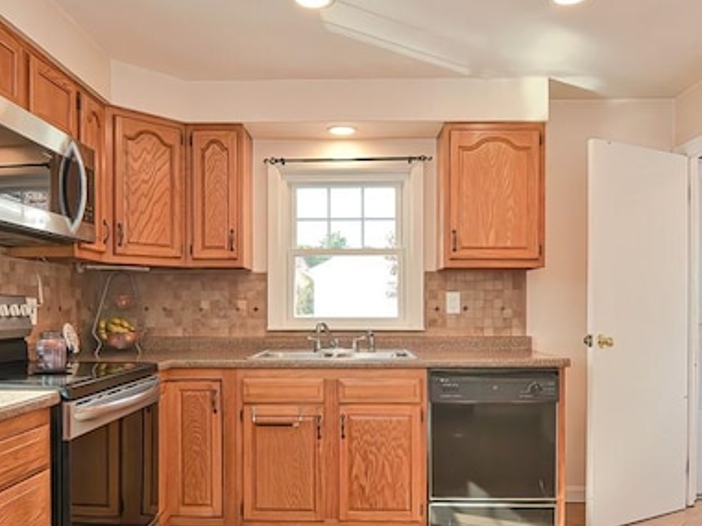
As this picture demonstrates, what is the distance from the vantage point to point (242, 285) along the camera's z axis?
3.38m

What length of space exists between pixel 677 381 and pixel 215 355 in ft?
8.51

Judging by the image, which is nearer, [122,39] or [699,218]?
[122,39]

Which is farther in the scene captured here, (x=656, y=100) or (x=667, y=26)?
(x=656, y=100)

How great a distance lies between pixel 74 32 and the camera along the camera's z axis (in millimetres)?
2577

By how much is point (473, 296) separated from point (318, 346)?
97 centimetres

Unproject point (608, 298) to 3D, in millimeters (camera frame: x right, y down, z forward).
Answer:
(1348, 192, 2953)

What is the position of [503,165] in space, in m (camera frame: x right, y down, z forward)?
(0.81, -0.51, 3.08)

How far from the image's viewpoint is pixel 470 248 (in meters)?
3.05

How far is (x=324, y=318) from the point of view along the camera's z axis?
339cm

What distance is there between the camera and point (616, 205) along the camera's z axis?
3033 mm

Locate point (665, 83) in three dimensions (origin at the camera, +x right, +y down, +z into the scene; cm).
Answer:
(176, -99, 327)

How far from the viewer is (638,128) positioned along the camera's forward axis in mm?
3521

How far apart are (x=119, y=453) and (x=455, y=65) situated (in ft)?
7.78

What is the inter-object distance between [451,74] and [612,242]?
48.1 inches

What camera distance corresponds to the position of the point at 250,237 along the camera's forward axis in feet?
10.7

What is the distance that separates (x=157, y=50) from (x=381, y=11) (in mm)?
1111

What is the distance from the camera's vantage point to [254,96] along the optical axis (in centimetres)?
314

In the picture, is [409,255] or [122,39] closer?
[122,39]

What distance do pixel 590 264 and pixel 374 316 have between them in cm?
122

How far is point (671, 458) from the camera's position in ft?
10.1
